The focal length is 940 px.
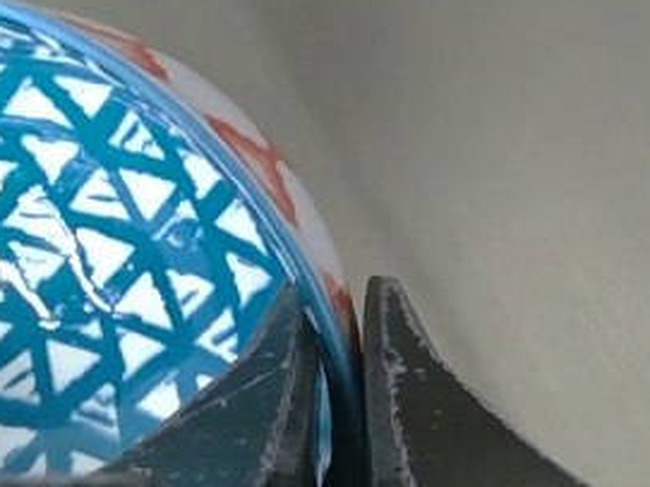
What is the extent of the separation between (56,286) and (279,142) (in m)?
0.091

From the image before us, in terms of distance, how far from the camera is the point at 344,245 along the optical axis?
0.821 feet

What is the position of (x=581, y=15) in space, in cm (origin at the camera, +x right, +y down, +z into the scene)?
(6.0, -5.4, 21.5)

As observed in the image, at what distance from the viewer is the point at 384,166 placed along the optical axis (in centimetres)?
24.1

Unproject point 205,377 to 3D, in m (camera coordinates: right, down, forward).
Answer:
(-0.021, 0.023, 0.167)

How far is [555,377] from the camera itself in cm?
24.1

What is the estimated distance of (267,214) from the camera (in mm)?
119

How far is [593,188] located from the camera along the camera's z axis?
8.86 inches

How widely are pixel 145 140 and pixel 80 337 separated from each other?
1.56 inches

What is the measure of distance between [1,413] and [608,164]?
0.471ft

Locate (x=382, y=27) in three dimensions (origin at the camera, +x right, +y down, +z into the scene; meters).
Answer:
(0.015, -0.054, 0.231)

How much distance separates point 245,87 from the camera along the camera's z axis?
0.247 m

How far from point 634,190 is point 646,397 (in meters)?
0.053

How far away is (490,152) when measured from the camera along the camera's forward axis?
231 millimetres

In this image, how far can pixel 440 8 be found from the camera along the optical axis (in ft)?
0.739

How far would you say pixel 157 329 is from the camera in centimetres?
17.0
